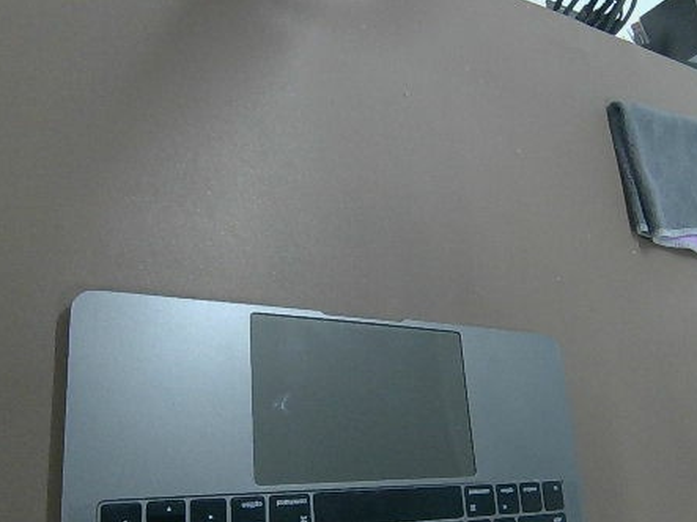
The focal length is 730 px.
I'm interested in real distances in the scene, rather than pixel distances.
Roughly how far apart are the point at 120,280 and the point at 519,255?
0.271 meters

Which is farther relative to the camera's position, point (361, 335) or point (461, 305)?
point (461, 305)

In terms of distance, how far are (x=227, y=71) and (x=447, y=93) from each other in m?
0.165

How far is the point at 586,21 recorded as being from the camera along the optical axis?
2.452 feet

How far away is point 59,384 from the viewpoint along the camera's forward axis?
31.7 centimetres

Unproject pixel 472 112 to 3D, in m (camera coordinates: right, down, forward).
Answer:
(0.087, -0.104, 0.519)

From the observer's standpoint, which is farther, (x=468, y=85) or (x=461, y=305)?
(x=468, y=85)

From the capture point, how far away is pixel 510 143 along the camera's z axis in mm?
531

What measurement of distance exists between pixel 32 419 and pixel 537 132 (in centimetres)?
40.0

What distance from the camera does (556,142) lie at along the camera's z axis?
1.836 ft

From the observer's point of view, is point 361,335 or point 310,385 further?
point 361,335

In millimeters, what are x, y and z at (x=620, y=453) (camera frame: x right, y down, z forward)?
(185, 131, 488)

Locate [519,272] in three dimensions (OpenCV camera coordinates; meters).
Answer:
(0.116, 0.008, 0.493)

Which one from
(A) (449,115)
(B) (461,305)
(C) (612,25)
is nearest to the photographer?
(B) (461,305)

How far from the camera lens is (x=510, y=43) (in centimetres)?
56.8

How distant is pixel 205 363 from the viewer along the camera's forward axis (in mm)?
347

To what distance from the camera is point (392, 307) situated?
426mm

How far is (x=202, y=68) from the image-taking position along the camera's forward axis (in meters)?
0.411

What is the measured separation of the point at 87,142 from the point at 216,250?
0.264ft

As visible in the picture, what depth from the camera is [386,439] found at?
384mm

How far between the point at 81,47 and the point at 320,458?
0.782 ft

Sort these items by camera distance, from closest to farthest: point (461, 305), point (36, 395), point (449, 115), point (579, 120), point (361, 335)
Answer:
point (36, 395) < point (361, 335) < point (461, 305) < point (449, 115) < point (579, 120)

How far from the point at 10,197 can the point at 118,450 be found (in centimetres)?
12.4
